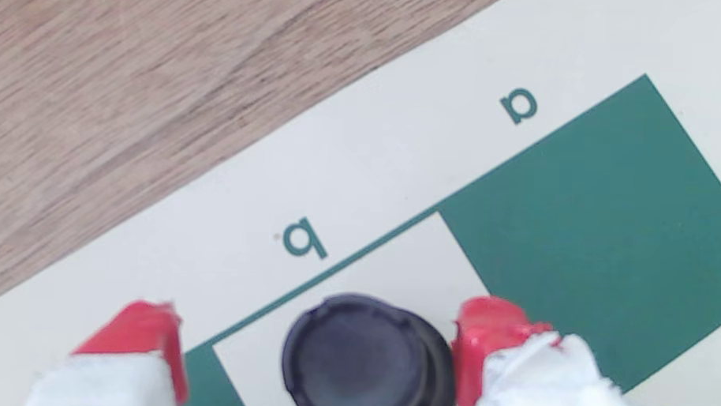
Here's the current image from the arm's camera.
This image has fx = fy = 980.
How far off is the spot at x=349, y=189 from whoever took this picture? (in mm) 142 millimetres.
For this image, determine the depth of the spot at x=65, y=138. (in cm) 15.1 centimetres.
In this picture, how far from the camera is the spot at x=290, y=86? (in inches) 5.9 inches.
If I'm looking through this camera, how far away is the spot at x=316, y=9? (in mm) 152 millimetres.
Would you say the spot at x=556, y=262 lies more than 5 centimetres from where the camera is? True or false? True.
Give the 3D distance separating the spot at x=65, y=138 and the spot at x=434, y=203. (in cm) 6.0 centimetres.
